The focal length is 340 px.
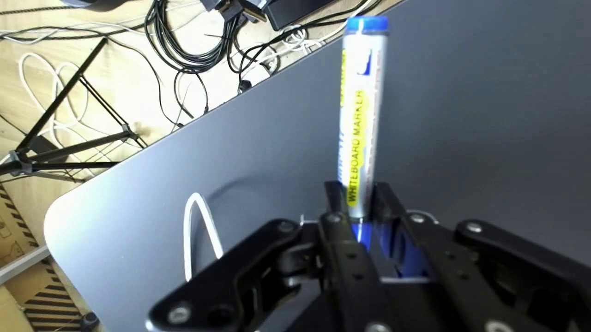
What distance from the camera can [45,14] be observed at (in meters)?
1.330

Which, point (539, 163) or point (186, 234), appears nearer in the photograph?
point (539, 163)

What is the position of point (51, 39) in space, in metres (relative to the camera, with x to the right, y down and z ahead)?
(-0.988, -0.514, 1.356)

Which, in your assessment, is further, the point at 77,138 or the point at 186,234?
the point at 77,138

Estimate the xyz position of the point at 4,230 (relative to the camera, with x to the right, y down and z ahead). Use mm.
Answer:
(-1348, 289, 1559)

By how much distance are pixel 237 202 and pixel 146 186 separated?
0.087 metres

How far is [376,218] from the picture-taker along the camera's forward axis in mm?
165

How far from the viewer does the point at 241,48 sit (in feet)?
3.993

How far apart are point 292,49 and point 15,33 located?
1145 millimetres

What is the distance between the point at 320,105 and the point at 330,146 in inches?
1.36

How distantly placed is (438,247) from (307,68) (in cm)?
19.6

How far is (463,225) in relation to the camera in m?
0.123

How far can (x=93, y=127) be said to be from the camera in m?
1.395

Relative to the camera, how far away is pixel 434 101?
0.258 meters

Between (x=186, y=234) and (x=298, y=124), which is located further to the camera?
(x=186, y=234)

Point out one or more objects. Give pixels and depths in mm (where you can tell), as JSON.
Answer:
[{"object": "white cable", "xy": [186, 230]}, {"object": "marker", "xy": [363, 124], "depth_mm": 148}, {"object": "floor", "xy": [124, 83], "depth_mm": 1329}, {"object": "tabletop", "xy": [276, 133], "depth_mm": 283}]

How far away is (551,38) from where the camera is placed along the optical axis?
23.6cm

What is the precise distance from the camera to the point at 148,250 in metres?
0.334
